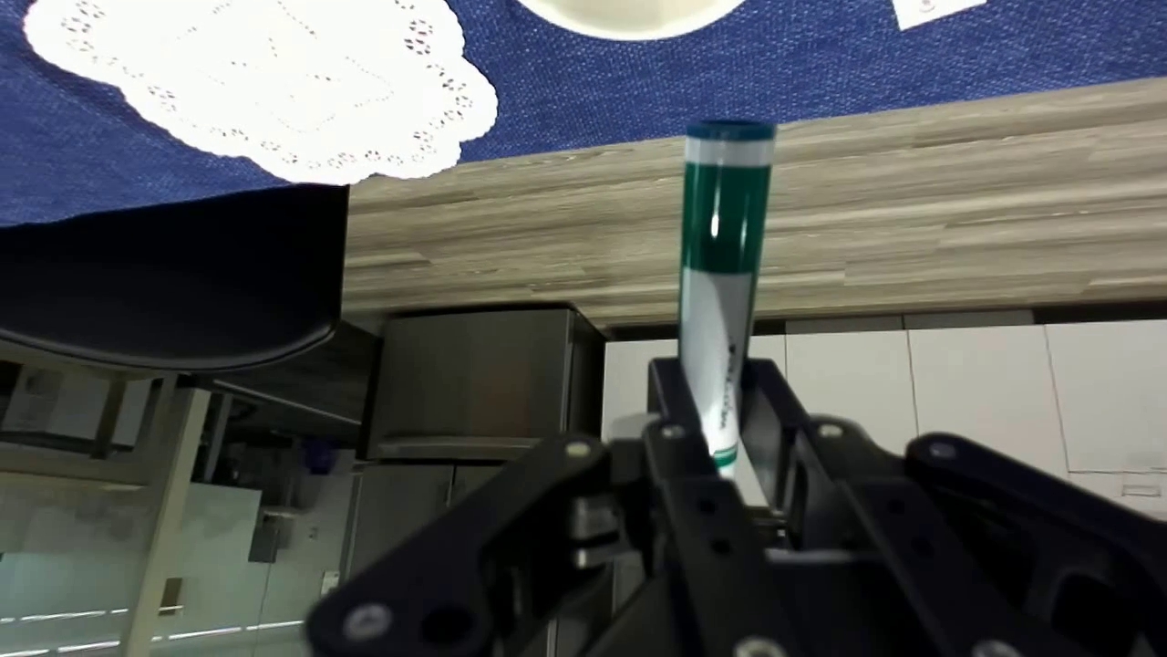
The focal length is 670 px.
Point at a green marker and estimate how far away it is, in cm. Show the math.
Position in the image: (727, 144)
Edges: (680, 294), (753, 300)
Span in the image = √((753 − 680)² + (300 − 294)²) = 73 px
Physical span ≈ 1.6 cm
Distance from the camera = focal length × physical span ÷ span in the image = 670 × 1.6 ÷ 73 = 14.7 cm
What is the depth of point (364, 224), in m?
2.277
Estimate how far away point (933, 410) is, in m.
2.752
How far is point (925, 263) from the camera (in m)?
2.384
